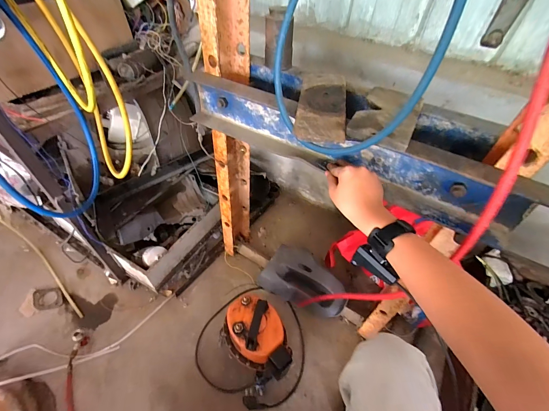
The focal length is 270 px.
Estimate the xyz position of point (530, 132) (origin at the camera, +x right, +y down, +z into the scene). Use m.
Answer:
(0.265, -0.076, 0.282)

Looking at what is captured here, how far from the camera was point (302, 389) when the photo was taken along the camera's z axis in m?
0.78

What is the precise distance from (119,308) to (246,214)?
0.53 metres

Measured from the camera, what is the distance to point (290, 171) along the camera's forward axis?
1238 millimetres

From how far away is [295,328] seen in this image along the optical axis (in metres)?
0.89

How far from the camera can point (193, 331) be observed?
34.59 inches

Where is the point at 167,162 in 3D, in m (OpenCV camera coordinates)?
(-0.419, -0.170, 1.063)

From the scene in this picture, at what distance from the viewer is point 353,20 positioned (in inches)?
35.15

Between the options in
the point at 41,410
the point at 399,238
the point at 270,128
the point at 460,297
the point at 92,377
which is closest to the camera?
the point at 460,297

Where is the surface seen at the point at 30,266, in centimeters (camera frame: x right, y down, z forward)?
(-89.4, 22.3, 99.8)

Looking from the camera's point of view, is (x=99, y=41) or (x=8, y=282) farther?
(x=8, y=282)

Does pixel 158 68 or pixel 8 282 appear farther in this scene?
pixel 8 282

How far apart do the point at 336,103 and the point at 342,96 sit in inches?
1.31

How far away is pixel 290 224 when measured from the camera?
1.19 metres

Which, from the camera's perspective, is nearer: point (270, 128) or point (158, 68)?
point (270, 128)

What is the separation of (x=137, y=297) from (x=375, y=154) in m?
0.90

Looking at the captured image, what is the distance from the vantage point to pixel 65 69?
2.082ft

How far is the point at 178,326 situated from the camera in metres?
0.89

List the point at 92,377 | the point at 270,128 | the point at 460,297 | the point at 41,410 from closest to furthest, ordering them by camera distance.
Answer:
the point at 460,297, the point at 270,128, the point at 41,410, the point at 92,377

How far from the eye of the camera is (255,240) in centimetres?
112.4

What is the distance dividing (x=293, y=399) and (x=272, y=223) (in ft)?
2.09

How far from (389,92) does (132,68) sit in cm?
64.7

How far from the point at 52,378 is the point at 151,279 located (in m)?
0.35
